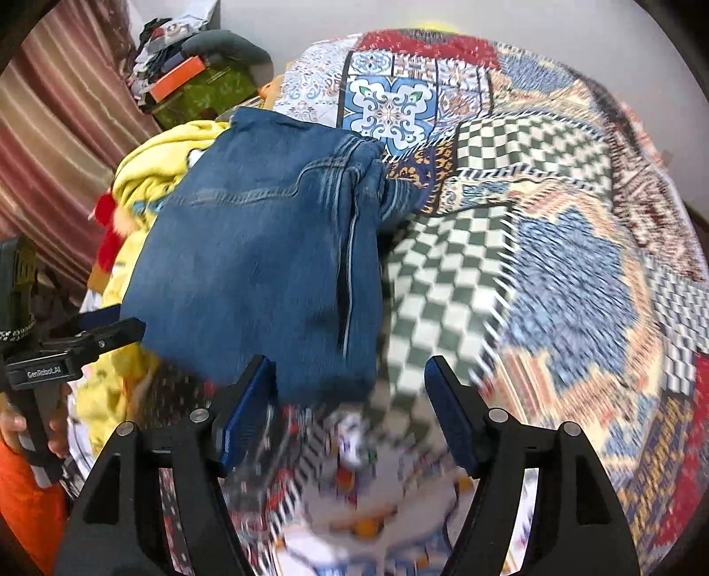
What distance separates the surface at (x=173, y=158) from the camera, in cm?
27 cm or so.
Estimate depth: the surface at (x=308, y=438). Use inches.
Somewhere near 6 in.
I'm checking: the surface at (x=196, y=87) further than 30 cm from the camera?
yes
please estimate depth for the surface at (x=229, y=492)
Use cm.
Roughly 14 cm from the viewpoint.
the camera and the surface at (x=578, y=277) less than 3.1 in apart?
no
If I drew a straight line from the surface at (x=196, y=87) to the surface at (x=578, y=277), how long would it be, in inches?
Around 54 in.
